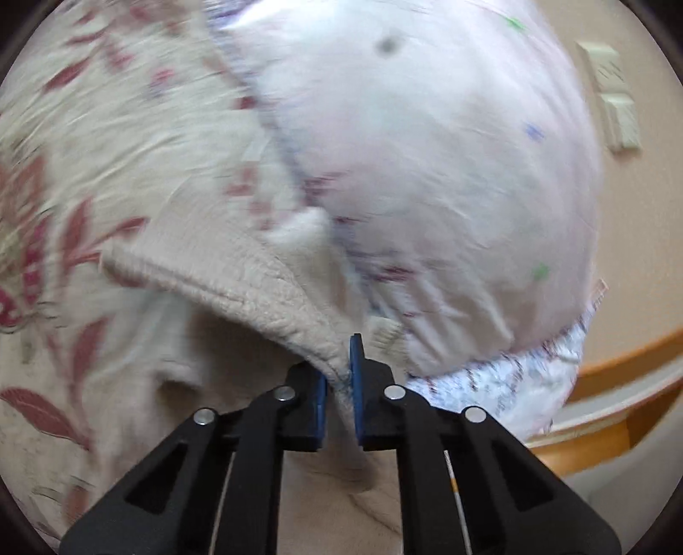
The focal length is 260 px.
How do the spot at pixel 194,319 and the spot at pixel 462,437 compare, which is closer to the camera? spot at pixel 462,437
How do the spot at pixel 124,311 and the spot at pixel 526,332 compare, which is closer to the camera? spot at pixel 124,311
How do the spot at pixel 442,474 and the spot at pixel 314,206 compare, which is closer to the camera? spot at pixel 442,474
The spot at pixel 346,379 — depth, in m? 0.098
